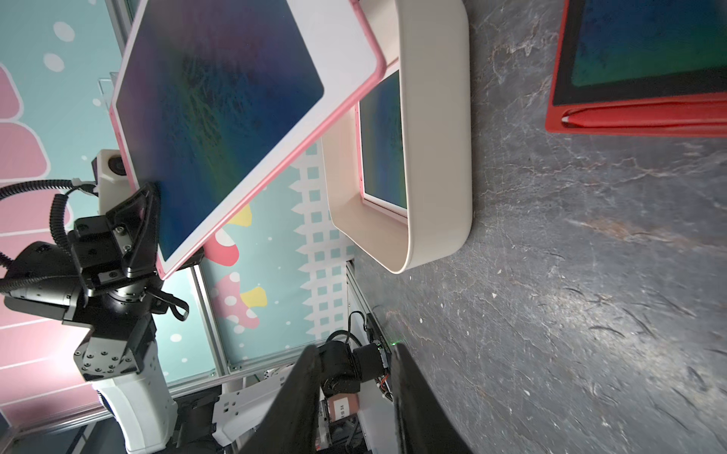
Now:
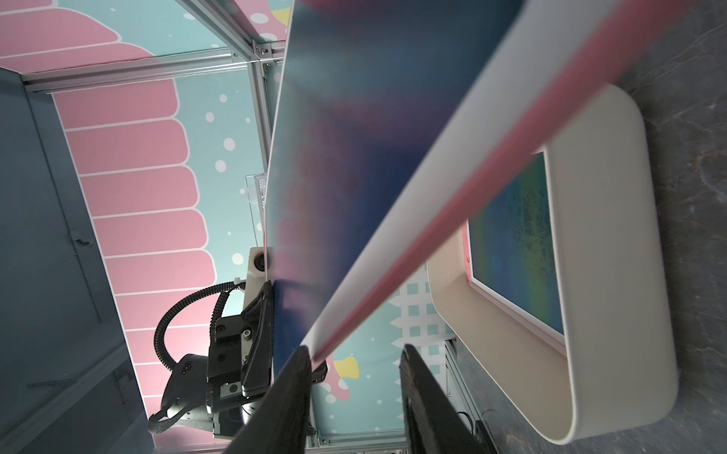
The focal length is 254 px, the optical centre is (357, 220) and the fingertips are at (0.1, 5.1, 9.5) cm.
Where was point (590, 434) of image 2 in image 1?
[418, 263]
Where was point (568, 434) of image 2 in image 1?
[404, 263]
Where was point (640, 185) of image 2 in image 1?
[462, 76]
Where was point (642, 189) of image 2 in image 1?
[463, 79]
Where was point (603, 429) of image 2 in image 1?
[427, 259]
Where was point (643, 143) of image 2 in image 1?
[466, 44]
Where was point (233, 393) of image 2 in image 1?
[114, 278]
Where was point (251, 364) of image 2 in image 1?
[137, 251]
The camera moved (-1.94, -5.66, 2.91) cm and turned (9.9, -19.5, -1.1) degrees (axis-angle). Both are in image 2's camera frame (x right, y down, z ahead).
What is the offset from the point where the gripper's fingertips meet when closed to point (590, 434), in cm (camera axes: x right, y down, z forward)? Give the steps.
In image 1: (418, 263)
Lens distortion: small, but non-square pixels can throw off triangulation
Depth ≈ 16.0 cm
Right of the camera ≈ 14.7 cm
Down from the camera ≈ 12.6 cm
Offset = (right, down, depth) - fingertips = (14.7, 12.6, 16.0) - (0.1, 5.1, 9.5) = (14.6, 7.5, 6.5) cm
If I closed now, would that point be between the fingertips? no
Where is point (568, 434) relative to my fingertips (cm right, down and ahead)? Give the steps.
In image 1: (404, 263)
Lens distortion: small, but non-square pixels can throw off triangulation
Depth ≈ 17.1 cm
Right of the camera ≈ 14.2 cm
Down from the camera ≈ 13.4 cm
Offset = (right, down, depth) - fingertips = (14.2, 13.4, 17.1) - (0.1, 5.1, 9.5) = (14.1, 8.3, 7.6) cm
If I closed now, would that point be between the fingertips? no
